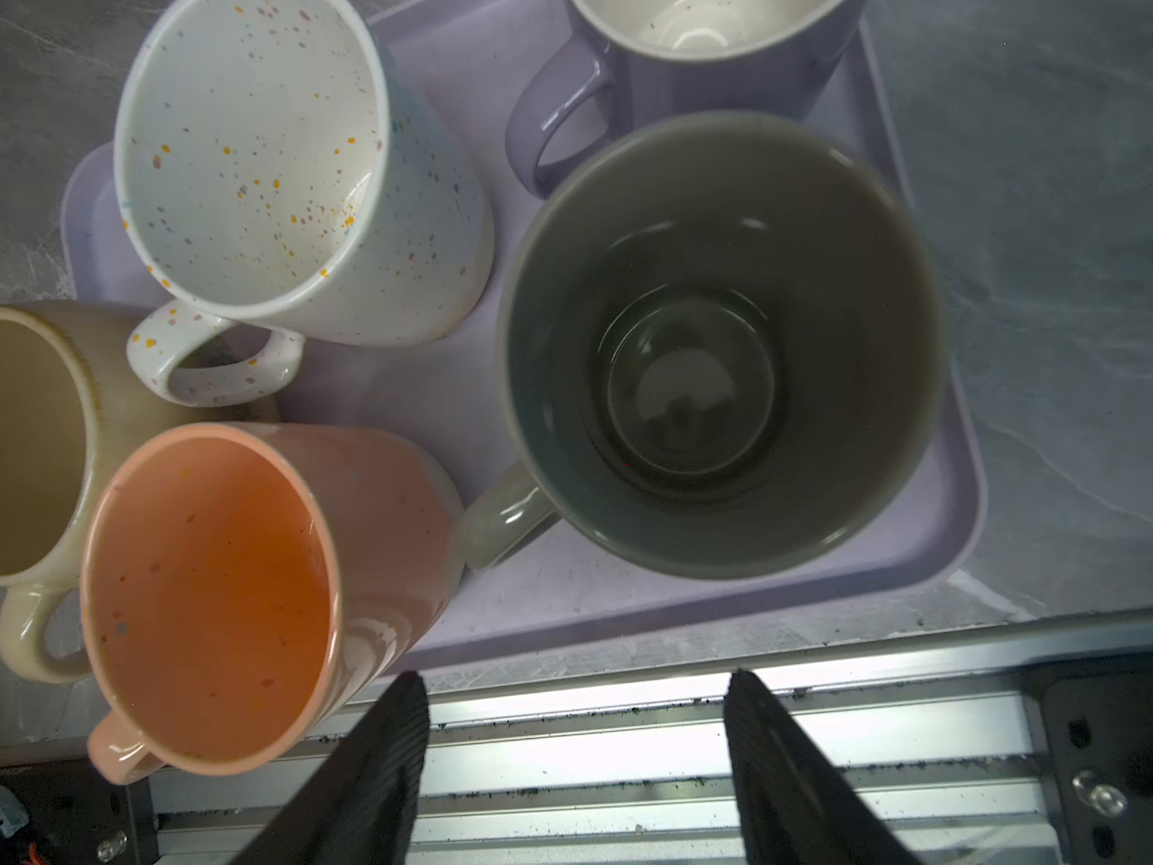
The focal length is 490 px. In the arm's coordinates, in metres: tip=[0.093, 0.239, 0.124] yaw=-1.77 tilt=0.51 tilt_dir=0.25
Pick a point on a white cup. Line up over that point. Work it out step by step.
White cup: pixel (251, 150)
Spot straight below the gripper: (633, 541)
Gap right in the picture: about -0.130 m
Gap up in the picture: about 0.140 m
Picture right, in the arm's axes = (cos(yaw), sin(yaw)) = (cos(-1.77), sin(-1.77)) = (-0.198, -0.980)
Picture up, in the arm's axes = (-sin(yaw), cos(yaw)) = (0.980, -0.198)
Move = gap right * picture right + gap up * picture up = -0.130 * (-0.198, -0.980) + 0.140 * (0.980, -0.198) = (0.163, 0.100) m
Goal = tip + move = (0.093, 0.239) + (0.163, 0.100) = (0.256, 0.339) m
Distance to move = sqrt(0.163^2 + 0.100^2) = 0.191 m
Lined up before the move (within 0.02 m)? 0.191 >= 0.02, so no
